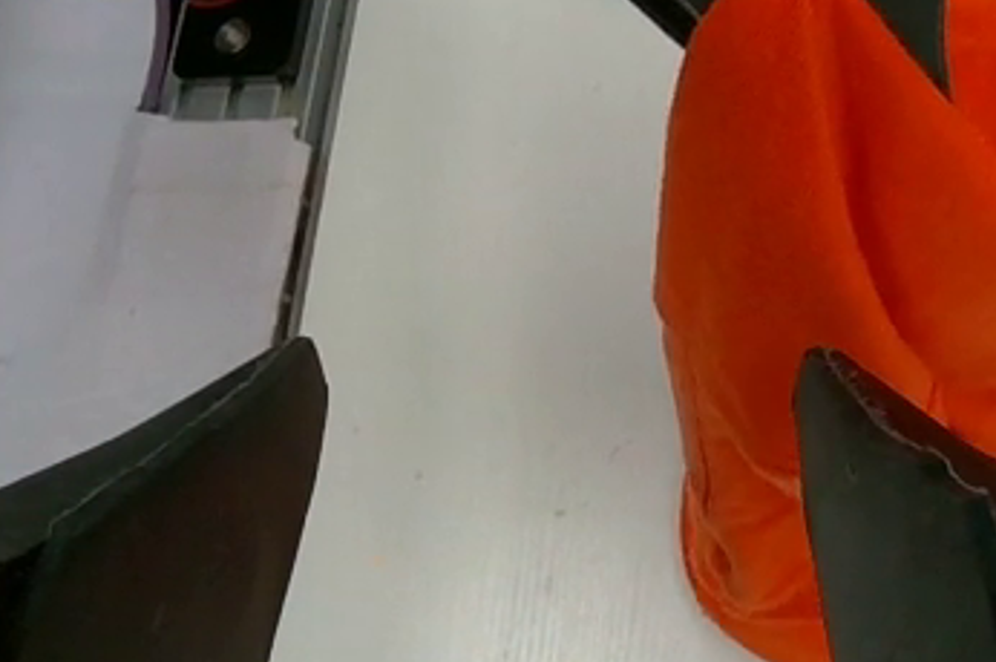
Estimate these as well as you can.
From the wrist camera, does the fabric near x=965, y=246 show up left or right of the gripper?
1: right
2: left
1
Estimate the distance from the camera to the fabric near x=965, y=246.
1: 7.7 centimeters
2: 29.3 centimeters
3: 15.0 centimeters
4: 3.9 centimeters
3
